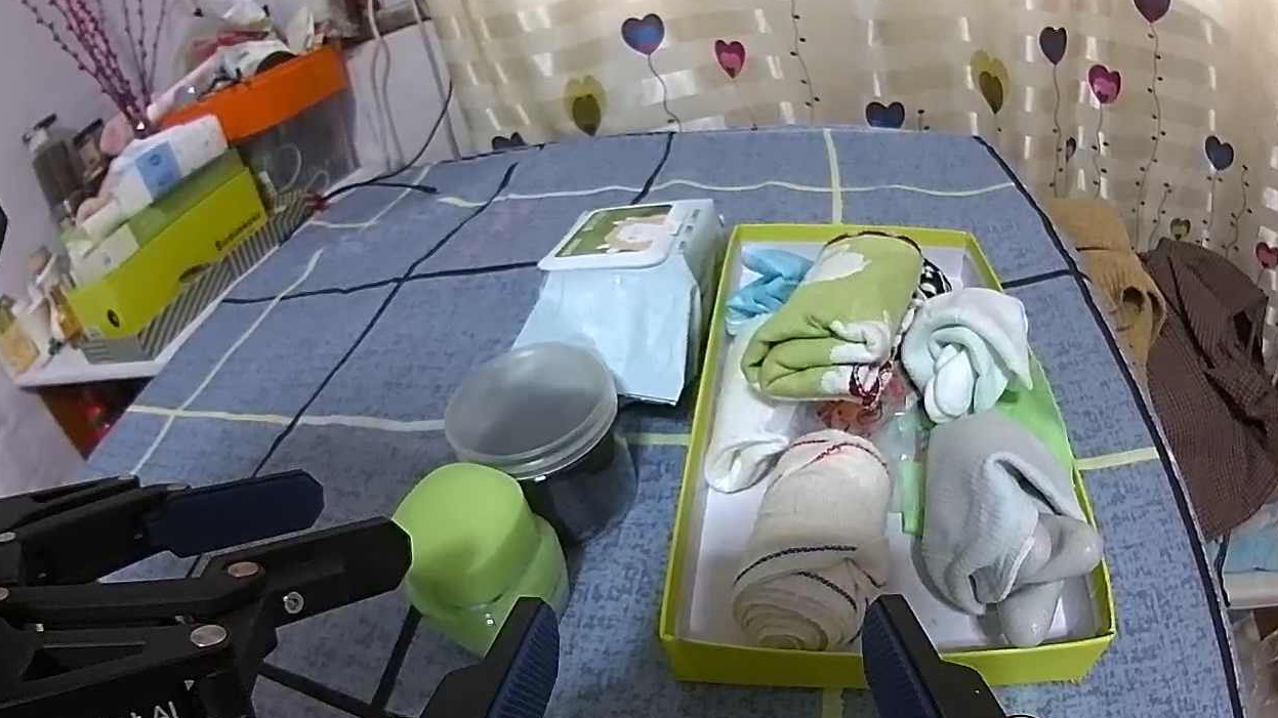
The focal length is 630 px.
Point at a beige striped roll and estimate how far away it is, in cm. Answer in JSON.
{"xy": [816, 553], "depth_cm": 19.0}
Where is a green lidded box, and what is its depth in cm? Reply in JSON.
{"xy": [472, 544], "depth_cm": 19.0}
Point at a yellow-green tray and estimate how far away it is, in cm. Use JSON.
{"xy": [696, 466], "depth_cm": 24.6}
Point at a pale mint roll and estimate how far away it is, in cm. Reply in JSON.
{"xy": [975, 352], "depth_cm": 24.5}
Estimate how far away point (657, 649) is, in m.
0.219
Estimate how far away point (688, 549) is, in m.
0.225
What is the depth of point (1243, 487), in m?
0.543
